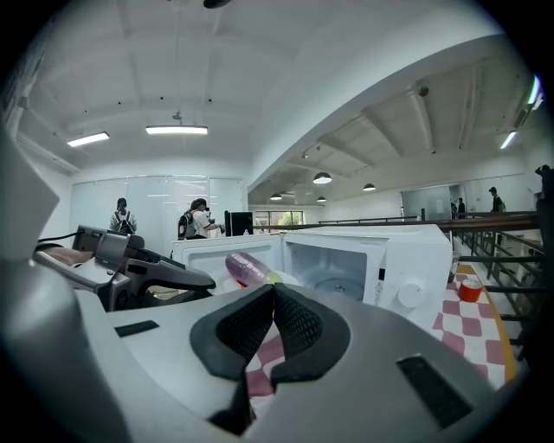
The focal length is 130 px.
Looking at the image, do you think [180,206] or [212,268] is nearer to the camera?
[212,268]

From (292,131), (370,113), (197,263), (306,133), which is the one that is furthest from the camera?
(370,113)

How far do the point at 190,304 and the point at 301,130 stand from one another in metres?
2.019

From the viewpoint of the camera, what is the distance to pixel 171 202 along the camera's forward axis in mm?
2817

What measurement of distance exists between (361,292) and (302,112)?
2.092m

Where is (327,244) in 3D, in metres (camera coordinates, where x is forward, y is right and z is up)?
(0.302, 0.124, -0.062)

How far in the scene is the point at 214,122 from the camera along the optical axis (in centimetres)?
260.5

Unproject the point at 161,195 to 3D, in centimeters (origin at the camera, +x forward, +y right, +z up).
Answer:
(267.4, -292.0, 60.6)

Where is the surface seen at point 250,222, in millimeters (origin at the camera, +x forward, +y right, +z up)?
(1904, -381, -57)

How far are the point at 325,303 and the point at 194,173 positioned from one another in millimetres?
3906

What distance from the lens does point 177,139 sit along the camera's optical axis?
2682 mm

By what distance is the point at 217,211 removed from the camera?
336.3cm

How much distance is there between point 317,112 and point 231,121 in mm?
2400

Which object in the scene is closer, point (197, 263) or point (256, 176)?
point (197, 263)

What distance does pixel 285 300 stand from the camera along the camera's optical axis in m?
0.087

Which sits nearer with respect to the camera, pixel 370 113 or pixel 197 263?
pixel 197 263

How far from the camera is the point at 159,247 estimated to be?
2662 mm

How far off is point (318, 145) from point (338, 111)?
2504 millimetres

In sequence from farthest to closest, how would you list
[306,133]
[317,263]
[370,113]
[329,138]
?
[329,138], [370,113], [306,133], [317,263]

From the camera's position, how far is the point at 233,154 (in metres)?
3.431

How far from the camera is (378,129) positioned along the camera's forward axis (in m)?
2.491

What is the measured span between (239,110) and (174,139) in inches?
75.73

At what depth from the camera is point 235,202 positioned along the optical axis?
3.553m
